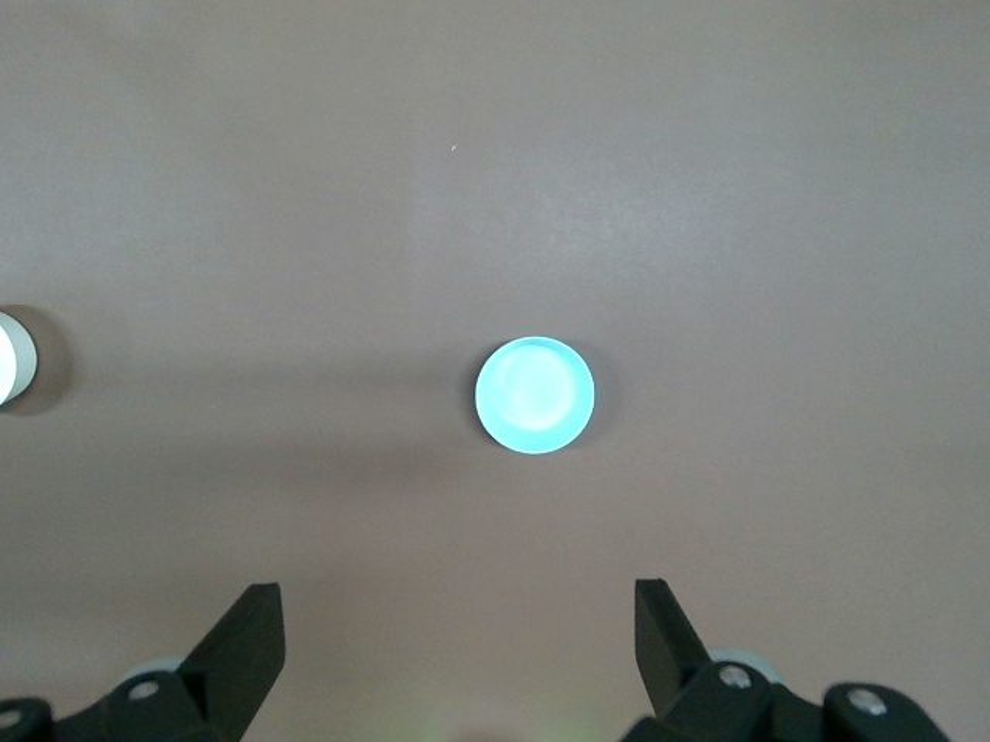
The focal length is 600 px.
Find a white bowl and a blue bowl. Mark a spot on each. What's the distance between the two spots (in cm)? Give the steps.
White bowl: at (11, 357), depth ≈ 59.4 cm
Blue bowl: at (532, 398), depth ≈ 63.2 cm
Difference in the image plane ≈ 52.5 cm
Depth difference = 63.2 - 59.4 = 3.8 cm
Total distance = sqrt(difference in the image plane^2 + depth difference^2) = sqrt(52.5^2 + 3.8^2) = 52.6 cm
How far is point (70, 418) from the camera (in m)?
0.65
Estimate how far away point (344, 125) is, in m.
0.60
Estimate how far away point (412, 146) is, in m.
0.60
